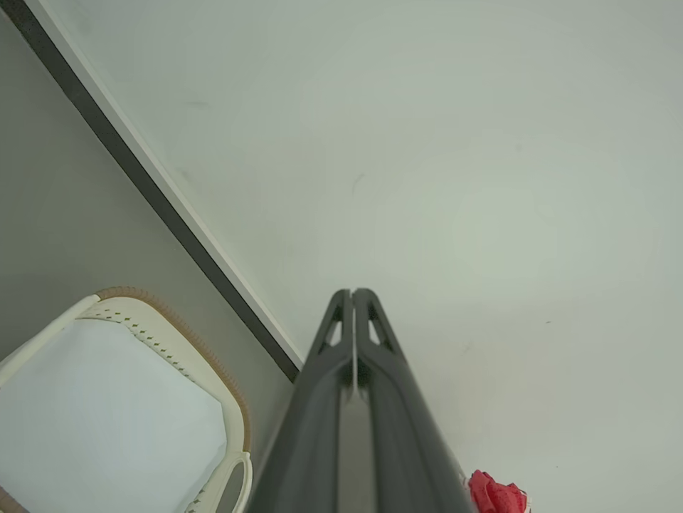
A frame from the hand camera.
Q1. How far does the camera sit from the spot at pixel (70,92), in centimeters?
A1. 56.1

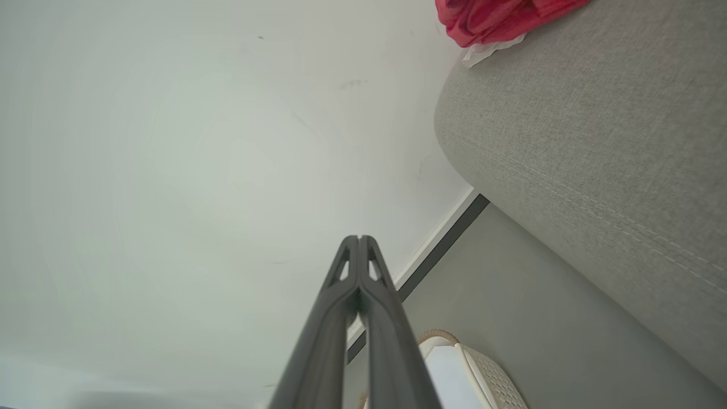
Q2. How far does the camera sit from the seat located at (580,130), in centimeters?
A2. 18.4

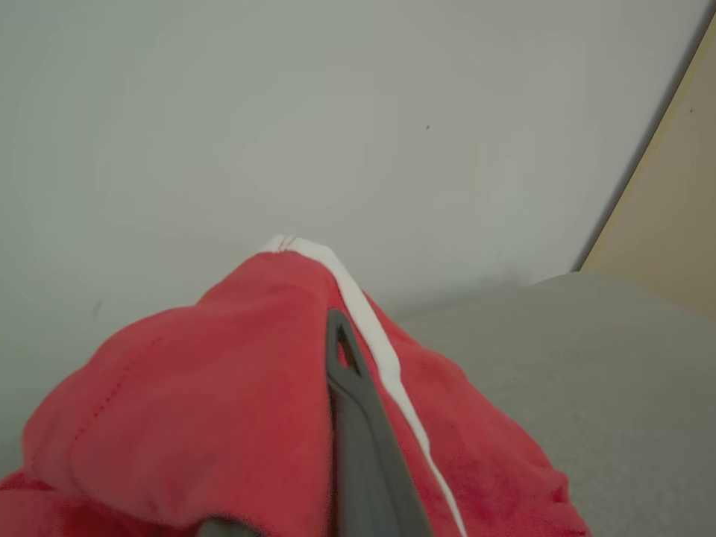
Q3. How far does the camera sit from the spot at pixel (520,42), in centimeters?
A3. 45.0

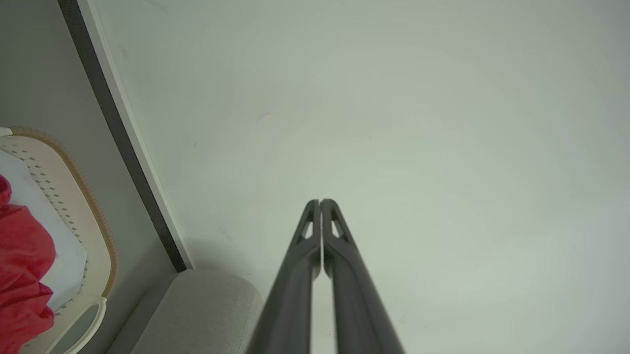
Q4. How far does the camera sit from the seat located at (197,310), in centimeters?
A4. 58.7

